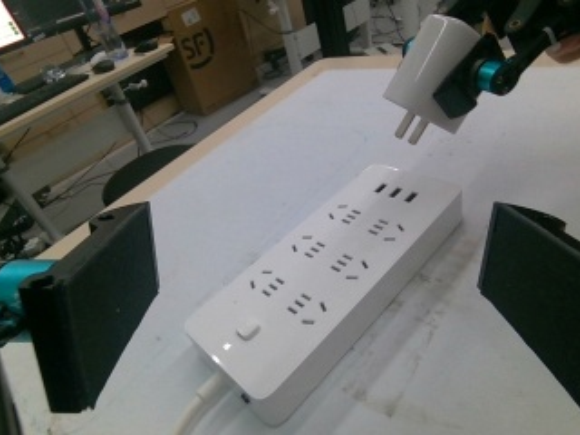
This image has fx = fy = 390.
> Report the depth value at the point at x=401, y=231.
277 mm.
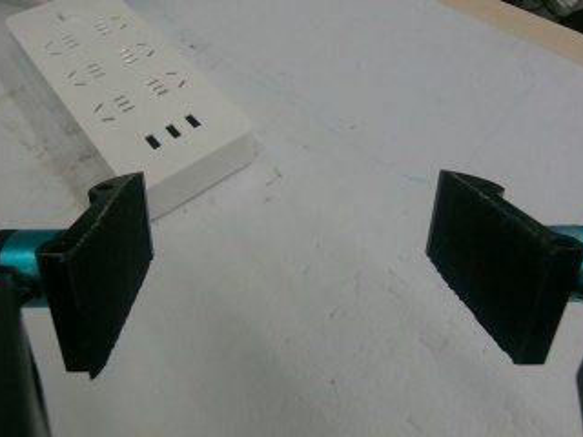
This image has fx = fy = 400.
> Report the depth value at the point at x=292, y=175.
257 mm.
